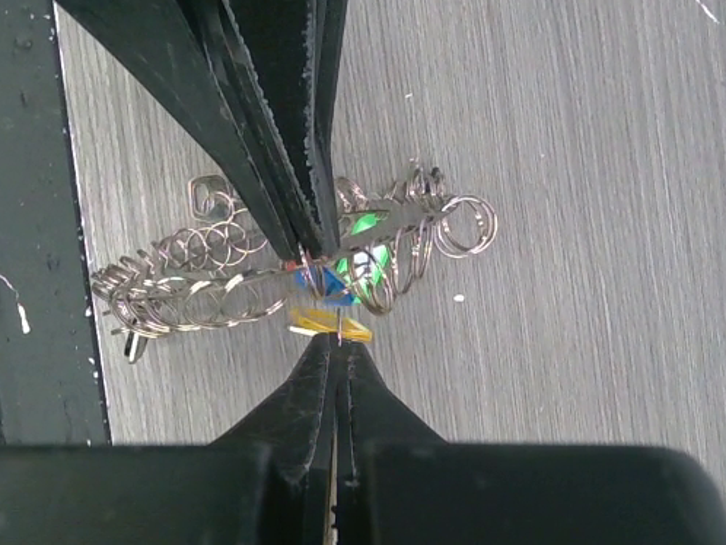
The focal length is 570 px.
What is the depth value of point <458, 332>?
31.7 centimetres.

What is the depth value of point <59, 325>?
27.0 centimetres.

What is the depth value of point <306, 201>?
13.5 centimetres.

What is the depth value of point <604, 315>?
33.7 centimetres.

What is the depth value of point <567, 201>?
33.3 centimetres.

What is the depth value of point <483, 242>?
31.9 centimetres.

